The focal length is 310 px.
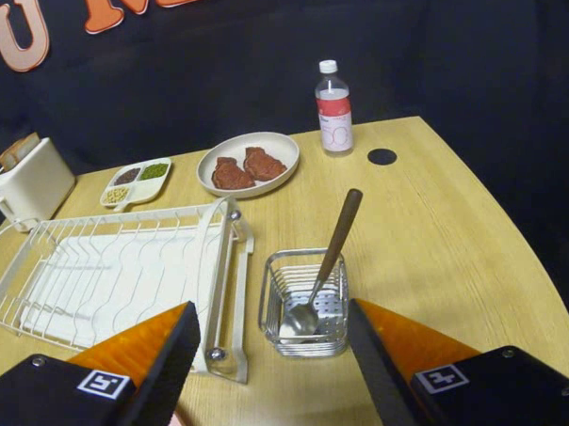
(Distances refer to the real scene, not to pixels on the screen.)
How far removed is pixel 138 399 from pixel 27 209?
2.175 ft

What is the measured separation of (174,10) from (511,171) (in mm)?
1029

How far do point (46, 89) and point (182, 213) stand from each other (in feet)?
2.263

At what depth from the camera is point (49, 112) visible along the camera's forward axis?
0.664 m

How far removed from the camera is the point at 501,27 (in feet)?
1.453

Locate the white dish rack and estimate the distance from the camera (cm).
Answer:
(110,274), 40.5 cm

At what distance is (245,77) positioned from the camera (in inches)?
24.05

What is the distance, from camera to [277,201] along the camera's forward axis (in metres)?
0.488

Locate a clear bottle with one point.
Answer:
(333,109)

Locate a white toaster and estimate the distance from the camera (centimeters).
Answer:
(30, 182), 49.4 centimeters

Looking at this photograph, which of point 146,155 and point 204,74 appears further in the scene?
point 146,155

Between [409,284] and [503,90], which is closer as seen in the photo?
[409,284]

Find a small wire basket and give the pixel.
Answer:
[299, 294]

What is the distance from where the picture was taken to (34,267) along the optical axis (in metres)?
0.425

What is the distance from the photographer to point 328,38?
534mm

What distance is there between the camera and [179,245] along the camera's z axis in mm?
431

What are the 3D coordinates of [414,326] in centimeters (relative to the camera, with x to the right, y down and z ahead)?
(5.4, 5.6, 11.3)

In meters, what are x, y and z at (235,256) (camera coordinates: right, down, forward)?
(-0.064, 0.067, 0.405)

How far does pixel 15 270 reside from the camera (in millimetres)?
344

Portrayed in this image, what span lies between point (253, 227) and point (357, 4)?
536mm
